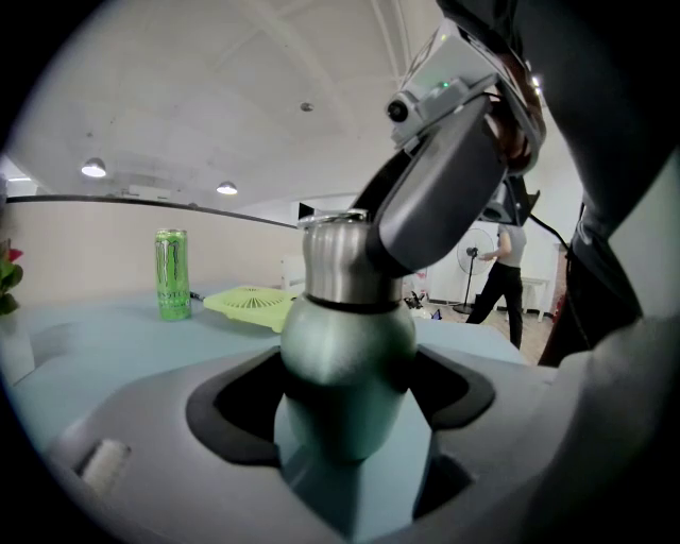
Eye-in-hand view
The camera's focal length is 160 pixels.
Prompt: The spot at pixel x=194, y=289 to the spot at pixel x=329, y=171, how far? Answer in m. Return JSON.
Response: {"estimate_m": 3.854}

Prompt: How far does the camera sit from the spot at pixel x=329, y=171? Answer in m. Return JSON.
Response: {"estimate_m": 3.380}

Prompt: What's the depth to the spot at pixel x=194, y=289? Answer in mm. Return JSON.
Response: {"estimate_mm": 365}

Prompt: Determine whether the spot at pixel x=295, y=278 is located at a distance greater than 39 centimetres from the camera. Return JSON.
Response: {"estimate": true}

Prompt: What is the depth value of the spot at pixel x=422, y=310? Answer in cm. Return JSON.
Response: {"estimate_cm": 140.4}

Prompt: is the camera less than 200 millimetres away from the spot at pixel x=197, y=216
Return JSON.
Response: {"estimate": false}

